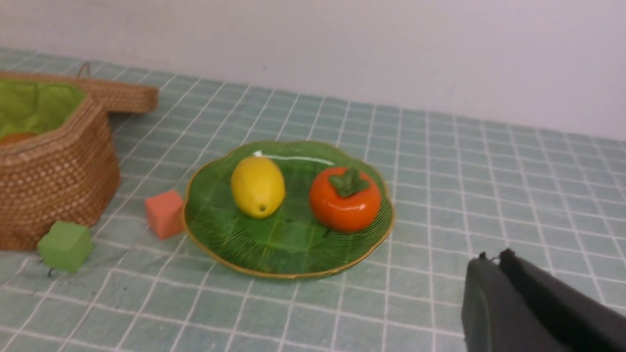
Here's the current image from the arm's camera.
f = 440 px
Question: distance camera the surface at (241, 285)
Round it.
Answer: 18in.

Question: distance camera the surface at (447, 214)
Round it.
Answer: 23in.

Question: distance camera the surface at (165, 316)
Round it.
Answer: 17in.

